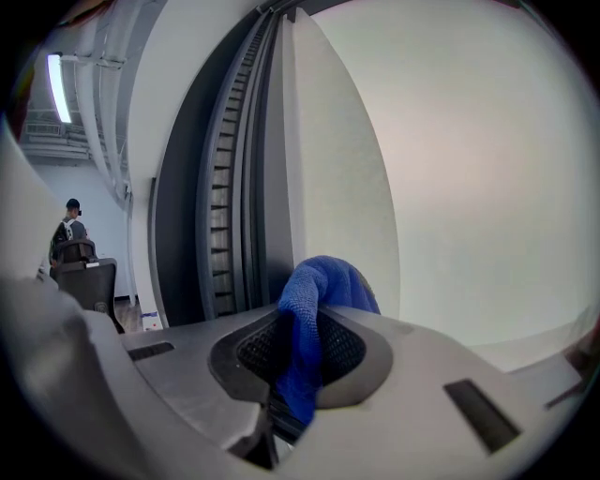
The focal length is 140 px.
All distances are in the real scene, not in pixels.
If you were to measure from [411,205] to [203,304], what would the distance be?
0.169m

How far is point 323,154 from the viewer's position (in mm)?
126

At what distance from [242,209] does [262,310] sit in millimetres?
71

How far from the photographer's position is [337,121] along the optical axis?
0.117m

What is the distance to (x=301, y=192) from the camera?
0.445 feet

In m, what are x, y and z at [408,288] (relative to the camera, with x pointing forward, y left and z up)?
(0.091, -0.082, -0.040)

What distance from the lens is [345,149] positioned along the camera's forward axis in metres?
0.115

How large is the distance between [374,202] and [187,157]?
0.155 meters

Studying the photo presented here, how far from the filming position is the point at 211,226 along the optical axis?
0.082 meters

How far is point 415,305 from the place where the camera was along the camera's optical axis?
3.43 inches

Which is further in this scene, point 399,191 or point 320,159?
point 320,159

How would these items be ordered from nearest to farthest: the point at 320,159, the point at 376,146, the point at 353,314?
the point at 353,314 < the point at 376,146 < the point at 320,159

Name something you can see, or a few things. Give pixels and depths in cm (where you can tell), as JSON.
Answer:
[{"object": "cloth", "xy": [319, 282], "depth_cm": 9.9}, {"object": "distant person", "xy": [71, 224]}]

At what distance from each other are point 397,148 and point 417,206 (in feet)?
0.165

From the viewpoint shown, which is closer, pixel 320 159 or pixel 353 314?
pixel 353 314

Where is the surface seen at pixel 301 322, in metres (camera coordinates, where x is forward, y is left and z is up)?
(0.080, 0.001, -0.053)

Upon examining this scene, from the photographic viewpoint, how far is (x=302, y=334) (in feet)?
0.261

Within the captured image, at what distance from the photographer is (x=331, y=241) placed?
0.125 metres
